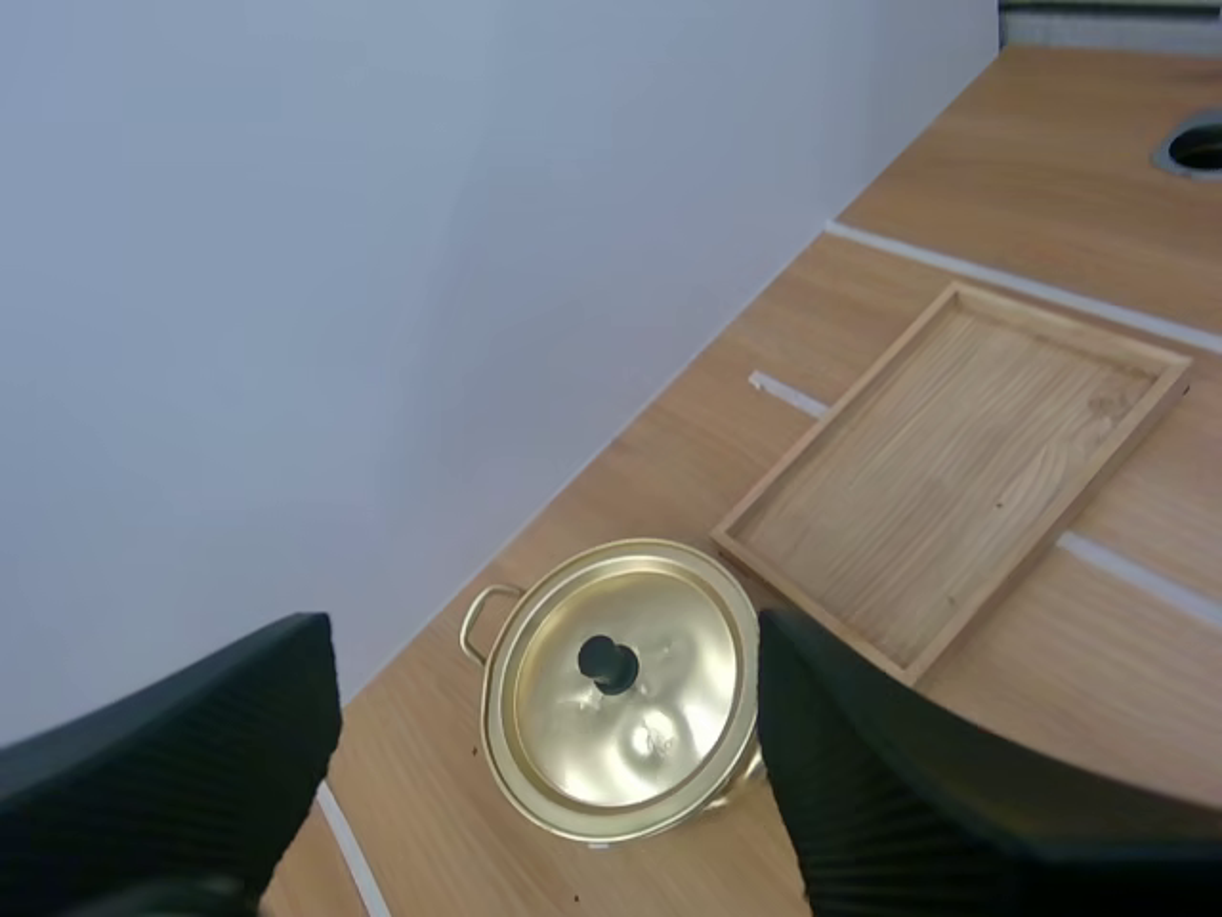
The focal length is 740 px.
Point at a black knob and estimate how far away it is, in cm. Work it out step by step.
Position in the image: (606, 661)
Edges: (586, 641), (630, 686)
Size in pixels = sqrt((630 - 586)^2 + (686 - 641)^2) = 63 px
Physical size ≈ 3.4 cm
Distance = focal length * physical size / size in pixels = 740 * 3.4 / 63 = 39.9 cm
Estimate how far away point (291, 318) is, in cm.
41.1
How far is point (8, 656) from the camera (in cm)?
40.2
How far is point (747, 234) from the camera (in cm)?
60.3
